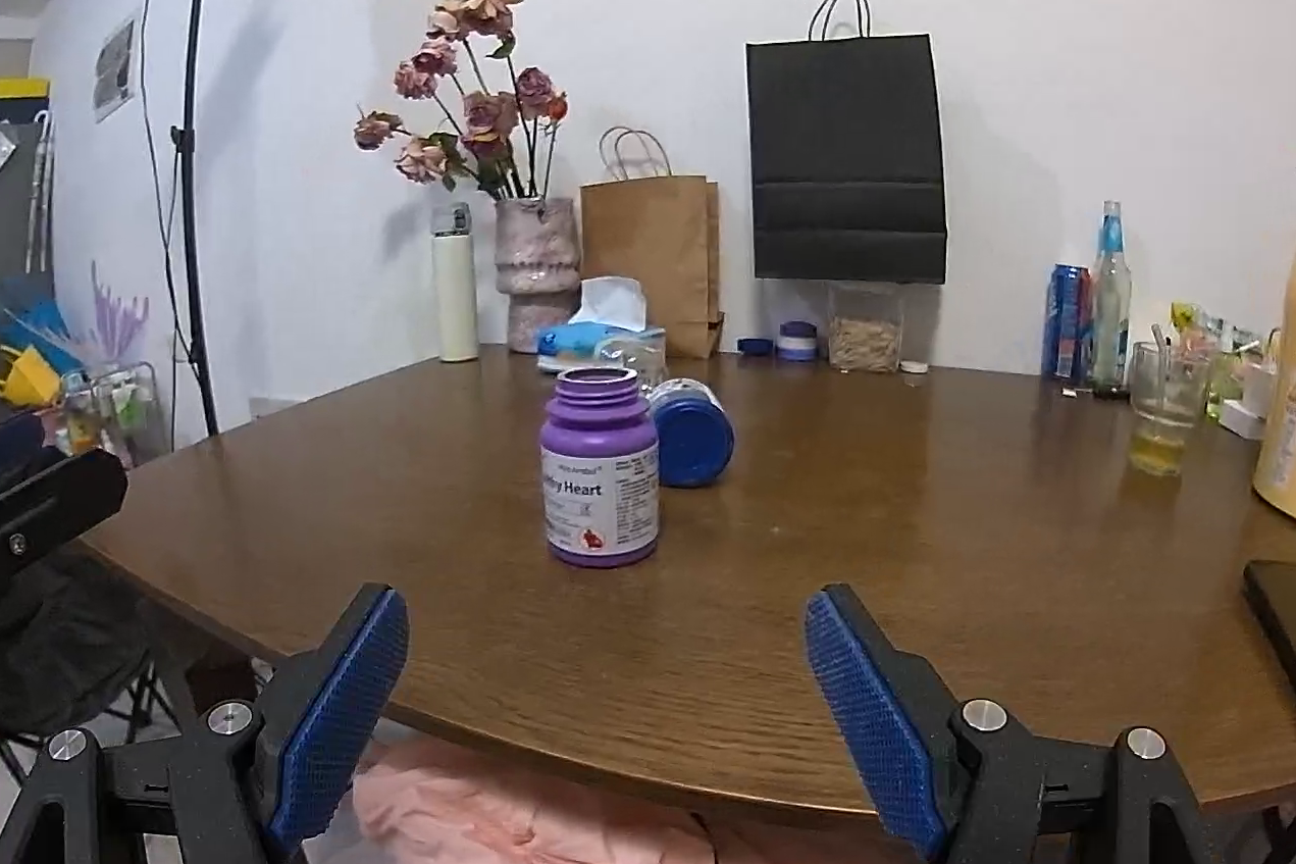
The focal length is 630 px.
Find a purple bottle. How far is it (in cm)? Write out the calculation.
Pixel: (597, 438)
Endpoints: (542, 469), (657, 464)
Size in pixels = √((657 - 542)² + (469 - 464)²) = 115 px
Physical size ≈ 5.9 cm
Depth = focal length × physical size / size in pixels = 630 × 5.9 / 115 = 32.3 cm
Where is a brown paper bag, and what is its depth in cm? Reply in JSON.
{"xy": [648, 221], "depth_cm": 87.9}
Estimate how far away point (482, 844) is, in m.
0.247
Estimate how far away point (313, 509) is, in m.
0.405
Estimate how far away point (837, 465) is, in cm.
46.3
